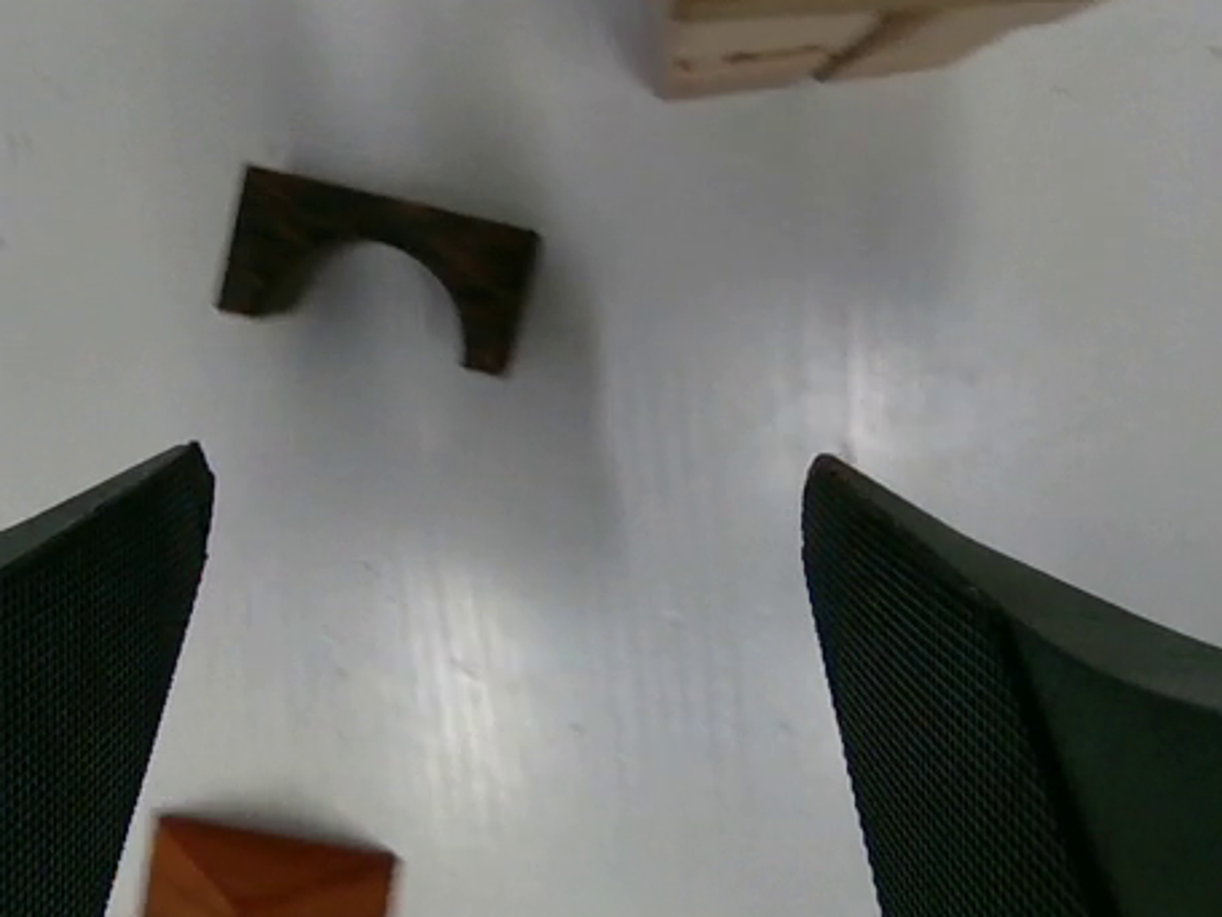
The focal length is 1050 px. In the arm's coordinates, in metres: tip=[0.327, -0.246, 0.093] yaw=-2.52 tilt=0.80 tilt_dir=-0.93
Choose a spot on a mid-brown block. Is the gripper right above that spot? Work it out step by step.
Mid-brown block: at (253, 910)
Spot straight below the gripper: (530, 400)
Gap right in the image ≈ -0.056 m
Gap up in the image ≈ -0.106 m
Image right, in the arm's axes = (cos(yaw), sin(yaw)) = (cos(-2.52), sin(-2.52)) = (-0.813, -0.582)
Image up, in the arm's axes = (-sin(yaw), cos(yaw)) = (0.582, -0.813)
Move = gap right × image right + gap up × image up = -0.056 × (-0.813, -0.582) + (-0.106) × (0.582, -0.813) = (-0.016, 0.119) m
New position = tip + move = (0.327, -0.246) + (-0.016, 0.119) = (0.311, -0.127) m
Length of the move = √((-0.016)² + 0.119²) = 0.120 m
Lined up (within 0.02 m)? 0.120 ≥ 0.02, so no
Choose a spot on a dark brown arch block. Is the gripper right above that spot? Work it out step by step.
Dark brown arch block: at (293, 218)
Spot straight below the gripper: (530, 400)
Gap right in the image ≈ -0.045 m
Gap up in the image ≈ 0.038 m
Image right, in the arm's axes = (cos(yaw), sin(yaw)) = (cos(-2.52), sin(-2.52)) = (-0.813, -0.582)
Image up, in the arm's axes = (-sin(yaw), cos(yaw)) = (0.582, -0.813)
Move = gap right × image right + gap up × image up = -0.045 × (-0.813, -0.582) + 0.038 × (0.582, -0.813) = (0.059, -0.005) m
New position = tip + move = (0.327, -0.246) + (0.059, -0.005) = (0.386, -0.251) m
Length of the move = √(0.059² + (-0.005)²) = 0.059 m
Lined up (within 0.02 m)? 0.059 ≥ 0.02, so no
